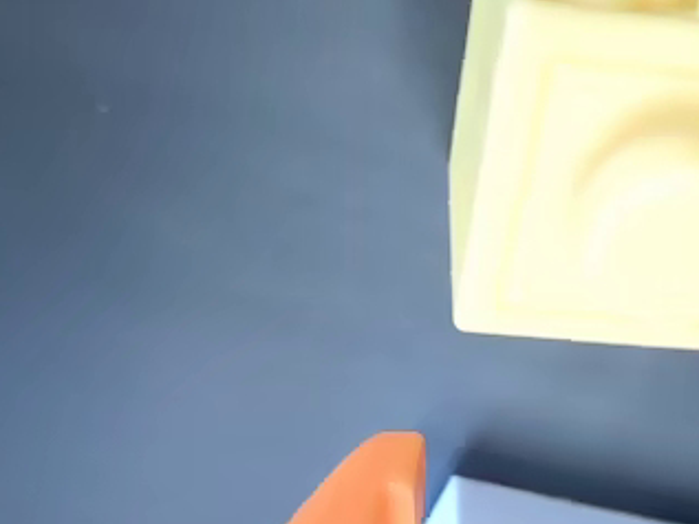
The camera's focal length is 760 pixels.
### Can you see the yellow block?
yes

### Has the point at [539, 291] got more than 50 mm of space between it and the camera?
yes

